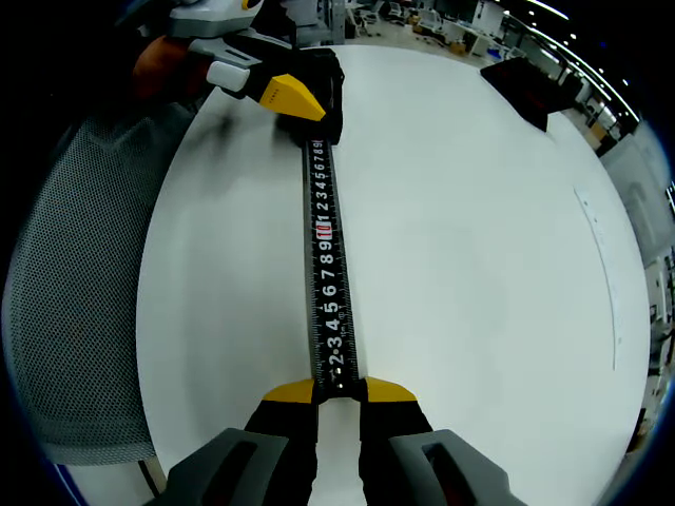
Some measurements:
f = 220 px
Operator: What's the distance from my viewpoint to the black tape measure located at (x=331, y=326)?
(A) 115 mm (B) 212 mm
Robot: (A)
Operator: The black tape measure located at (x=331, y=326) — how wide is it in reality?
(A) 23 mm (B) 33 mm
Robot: (A)
